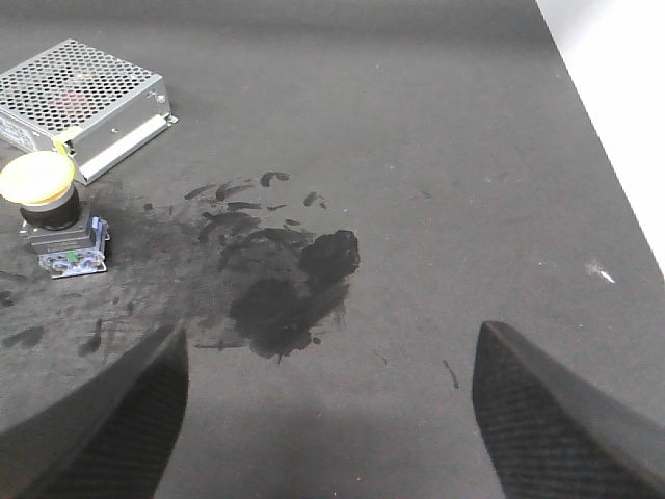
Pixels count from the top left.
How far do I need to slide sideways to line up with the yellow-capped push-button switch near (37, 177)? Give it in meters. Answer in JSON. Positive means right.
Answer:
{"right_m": -0.158}
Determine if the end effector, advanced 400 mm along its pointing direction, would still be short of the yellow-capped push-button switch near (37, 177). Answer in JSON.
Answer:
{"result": false}
